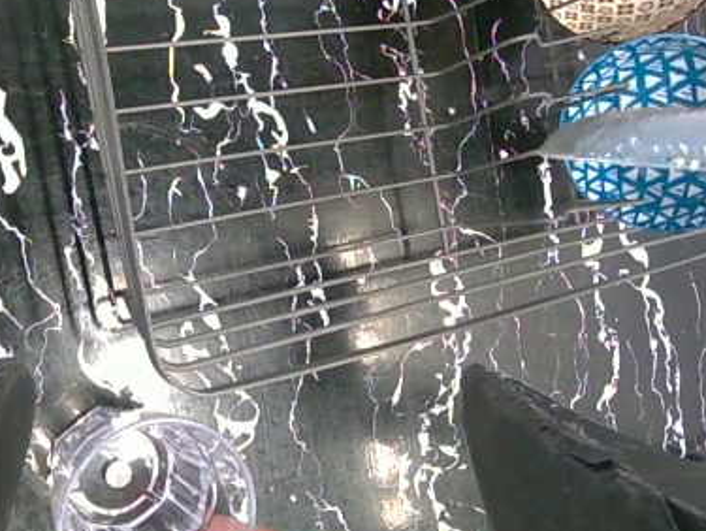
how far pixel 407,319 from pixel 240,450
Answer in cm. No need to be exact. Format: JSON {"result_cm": 13}
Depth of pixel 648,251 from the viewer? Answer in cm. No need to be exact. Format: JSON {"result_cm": 57}
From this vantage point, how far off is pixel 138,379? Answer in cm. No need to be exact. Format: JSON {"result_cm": 37}
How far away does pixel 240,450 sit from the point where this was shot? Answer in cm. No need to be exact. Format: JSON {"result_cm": 40}
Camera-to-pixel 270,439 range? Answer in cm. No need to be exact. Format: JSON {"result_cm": 41}
